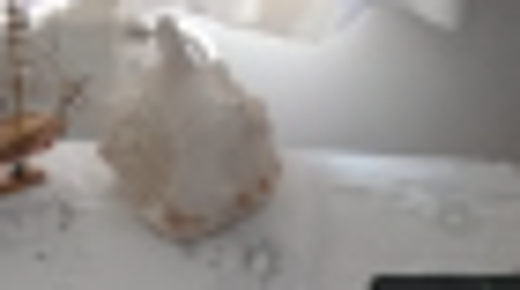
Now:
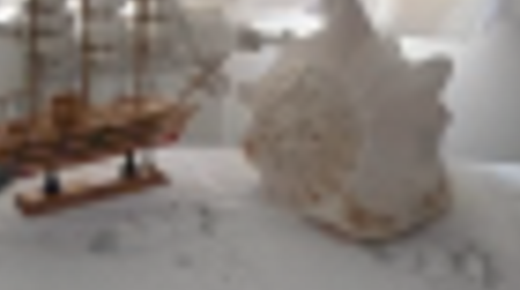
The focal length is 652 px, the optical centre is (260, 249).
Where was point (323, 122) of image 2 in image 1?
[151, 144]
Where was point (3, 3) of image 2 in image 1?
out of view
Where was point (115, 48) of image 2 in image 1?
out of view
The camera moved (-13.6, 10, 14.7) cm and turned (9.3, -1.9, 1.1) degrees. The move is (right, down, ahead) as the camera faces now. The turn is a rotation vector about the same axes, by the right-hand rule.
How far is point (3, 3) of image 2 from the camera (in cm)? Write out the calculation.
In image 1: out of view, so can't triangulate
Estimated depth ~ 71.9 cm
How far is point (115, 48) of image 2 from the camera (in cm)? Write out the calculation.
In image 1: out of view, so can't triangulate
Estimated depth ~ 48.6 cm
